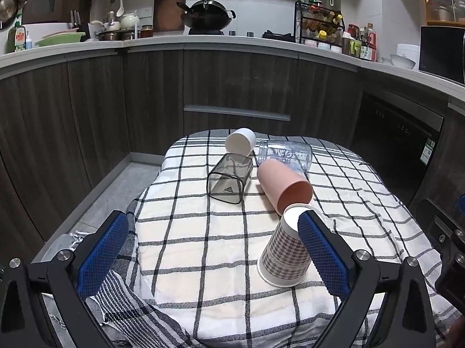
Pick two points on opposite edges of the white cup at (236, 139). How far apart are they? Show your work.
Physical size ≈ 7.3 cm
Opposite edges: (226, 138), (255, 143)
Size in pixels = √((255 − 226)² + (143 − 138)²) = 29 px
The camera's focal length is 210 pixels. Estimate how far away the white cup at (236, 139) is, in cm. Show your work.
Distance = focal length × physical size / size in pixels = 210 × 7.3 / 29 = 52.9 cm
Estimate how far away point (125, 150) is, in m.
1.294
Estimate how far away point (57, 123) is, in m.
0.665
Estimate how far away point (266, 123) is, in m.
1.110
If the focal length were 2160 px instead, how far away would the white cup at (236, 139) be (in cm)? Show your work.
Distance = focal length × physical size / size in pixels = 2160 × 7.3 / 29 = 543.7 cm
